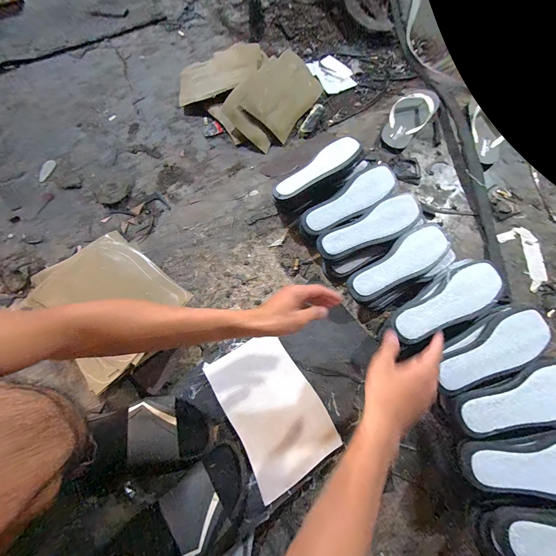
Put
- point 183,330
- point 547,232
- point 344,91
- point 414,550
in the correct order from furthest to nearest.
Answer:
1. point 344,91
2. point 547,232
3. point 414,550
4. point 183,330

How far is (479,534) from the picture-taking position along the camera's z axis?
42.5cm

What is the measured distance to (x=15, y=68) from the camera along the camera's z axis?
823mm

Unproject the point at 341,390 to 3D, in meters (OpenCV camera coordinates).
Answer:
(0.124, 0.222, 0.512)

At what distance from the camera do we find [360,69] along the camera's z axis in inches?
35.58

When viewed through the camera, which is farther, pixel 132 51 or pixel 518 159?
pixel 132 51

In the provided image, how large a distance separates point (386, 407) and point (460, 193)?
24.11 inches

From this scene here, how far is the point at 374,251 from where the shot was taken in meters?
0.568

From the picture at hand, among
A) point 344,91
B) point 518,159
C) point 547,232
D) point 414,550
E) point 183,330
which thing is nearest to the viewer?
point 183,330

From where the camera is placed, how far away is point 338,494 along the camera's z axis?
28.6cm

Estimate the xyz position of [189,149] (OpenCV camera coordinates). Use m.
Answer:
(-0.271, -0.390, 0.790)

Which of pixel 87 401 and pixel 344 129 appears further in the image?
pixel 344 129

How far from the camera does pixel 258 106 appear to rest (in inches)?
30.12

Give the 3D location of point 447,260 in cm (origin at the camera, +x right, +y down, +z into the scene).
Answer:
(36.4, -3.7, 55.8)

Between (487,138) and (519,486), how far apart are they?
0.783 metres

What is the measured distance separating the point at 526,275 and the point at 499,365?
285 mm

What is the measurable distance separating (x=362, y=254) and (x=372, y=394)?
12.47 inches

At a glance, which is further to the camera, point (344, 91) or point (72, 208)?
point (344, 91)

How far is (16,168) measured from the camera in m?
0.721

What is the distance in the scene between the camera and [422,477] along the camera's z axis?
0.472m

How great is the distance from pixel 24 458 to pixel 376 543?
1.860 feet

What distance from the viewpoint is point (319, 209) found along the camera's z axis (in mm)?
588

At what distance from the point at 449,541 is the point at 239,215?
75.1 centimetres
